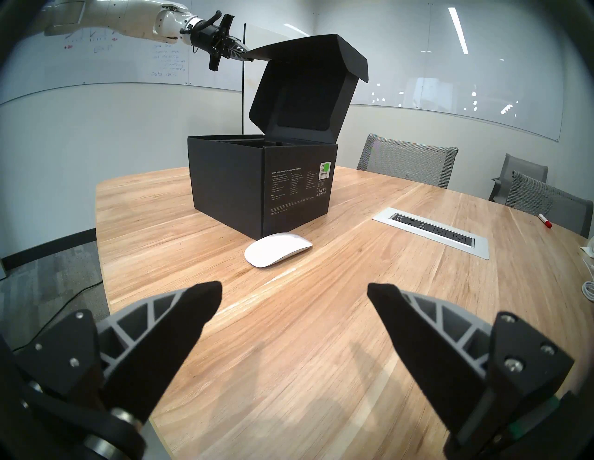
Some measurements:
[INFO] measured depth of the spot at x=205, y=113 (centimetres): 207.9
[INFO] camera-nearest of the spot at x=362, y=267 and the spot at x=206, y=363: spot at x=206, y=363
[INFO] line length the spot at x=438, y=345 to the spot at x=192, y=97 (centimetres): 244.2
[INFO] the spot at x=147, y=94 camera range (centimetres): 167.9
